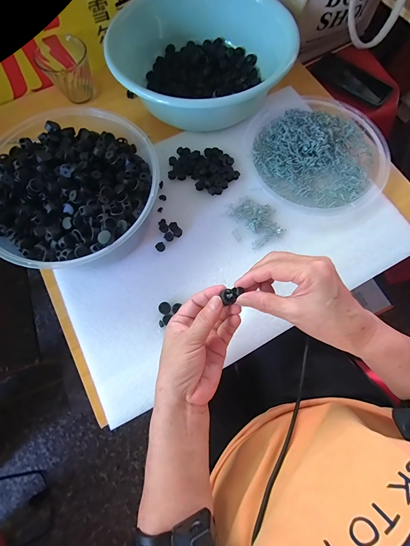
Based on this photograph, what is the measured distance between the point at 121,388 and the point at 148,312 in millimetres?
108

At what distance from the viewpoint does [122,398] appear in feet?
1.24

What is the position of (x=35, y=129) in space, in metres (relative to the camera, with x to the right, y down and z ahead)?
(-0.258, -0.219, 0.408)

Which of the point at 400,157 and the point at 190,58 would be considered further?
the point at 400,157

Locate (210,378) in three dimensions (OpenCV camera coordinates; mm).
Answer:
(6, 116, 304)

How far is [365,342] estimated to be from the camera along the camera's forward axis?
0.859 feet

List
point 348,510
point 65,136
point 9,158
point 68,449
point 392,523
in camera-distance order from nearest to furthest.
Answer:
point 392,523
point 348,510
point 9,158
point 65,136
point 68,449

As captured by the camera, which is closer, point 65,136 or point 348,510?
point 348,510

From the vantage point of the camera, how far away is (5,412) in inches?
37.89

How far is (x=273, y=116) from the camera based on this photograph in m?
0.50

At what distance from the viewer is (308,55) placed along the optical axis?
57.3 cm

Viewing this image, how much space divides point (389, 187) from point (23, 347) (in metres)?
0.82

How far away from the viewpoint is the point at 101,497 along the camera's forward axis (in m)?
0.85

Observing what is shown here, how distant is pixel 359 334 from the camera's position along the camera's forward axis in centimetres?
25.9

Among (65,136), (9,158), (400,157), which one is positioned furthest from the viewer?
(400,157)

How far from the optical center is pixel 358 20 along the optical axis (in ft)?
1.80

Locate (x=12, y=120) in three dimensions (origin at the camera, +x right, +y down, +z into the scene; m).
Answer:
(-0.383, -0.305, 0.533)

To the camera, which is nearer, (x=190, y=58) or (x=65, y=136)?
(x=65, y=136)

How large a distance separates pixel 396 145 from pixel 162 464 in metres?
0.99

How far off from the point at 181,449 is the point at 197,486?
0.04m

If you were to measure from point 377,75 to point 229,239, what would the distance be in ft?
1.79

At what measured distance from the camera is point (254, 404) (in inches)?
18.31

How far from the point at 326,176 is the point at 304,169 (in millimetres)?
40
